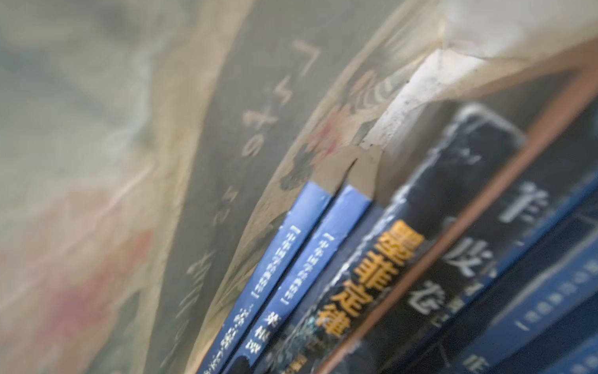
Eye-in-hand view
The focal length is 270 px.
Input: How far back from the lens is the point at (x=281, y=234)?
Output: Roughly 0.088 metres
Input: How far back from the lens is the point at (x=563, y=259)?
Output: Roughly 0.062 metres
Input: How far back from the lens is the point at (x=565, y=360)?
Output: Roughly 0.064 metres
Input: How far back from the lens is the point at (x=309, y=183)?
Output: Roughly 0.084 metres
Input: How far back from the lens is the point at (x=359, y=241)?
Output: Roughly 0.072 metres
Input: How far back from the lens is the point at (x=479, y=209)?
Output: Roughly 0.062 metres
